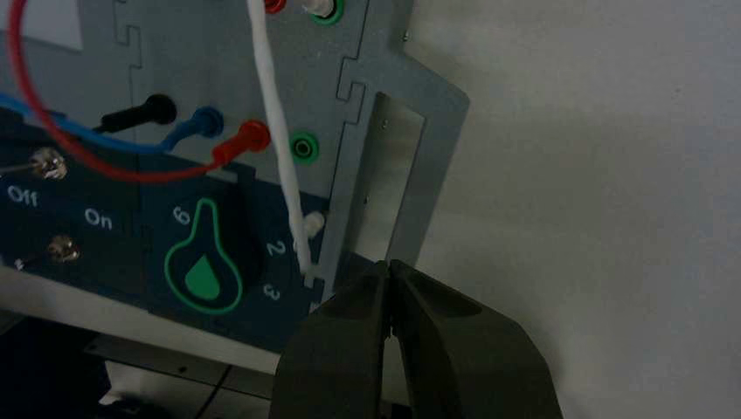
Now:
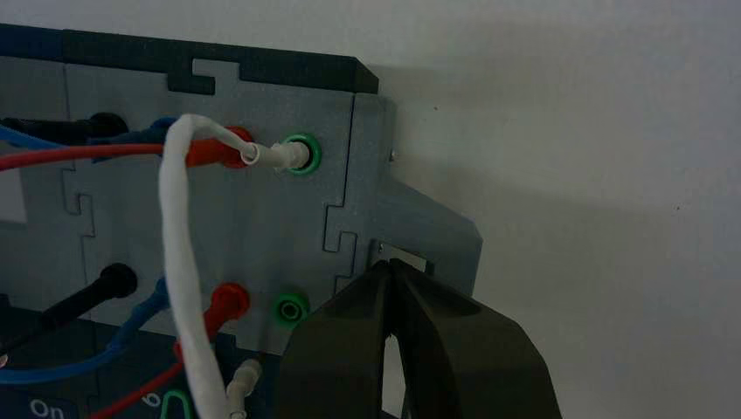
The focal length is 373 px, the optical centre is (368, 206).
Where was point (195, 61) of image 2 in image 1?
out of view
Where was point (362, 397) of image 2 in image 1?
on the gripper
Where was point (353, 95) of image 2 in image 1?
out of view
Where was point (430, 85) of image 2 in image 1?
out of view
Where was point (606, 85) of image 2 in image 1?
out of view
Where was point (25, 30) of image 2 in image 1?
out of view
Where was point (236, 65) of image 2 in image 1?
out of view
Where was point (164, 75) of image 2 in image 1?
out of view
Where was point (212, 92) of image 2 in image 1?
out of view
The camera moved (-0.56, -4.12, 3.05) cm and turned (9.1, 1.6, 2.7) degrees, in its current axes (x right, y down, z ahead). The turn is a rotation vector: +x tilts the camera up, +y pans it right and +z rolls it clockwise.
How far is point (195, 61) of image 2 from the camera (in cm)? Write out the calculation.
In image 1: out of view, so can't triangulate
Depth ≈ 10.7 cm
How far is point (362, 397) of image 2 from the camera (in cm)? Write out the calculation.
In image 1: it moves with the camera, so can't triangulate
Depth ≈ 6.9 cm
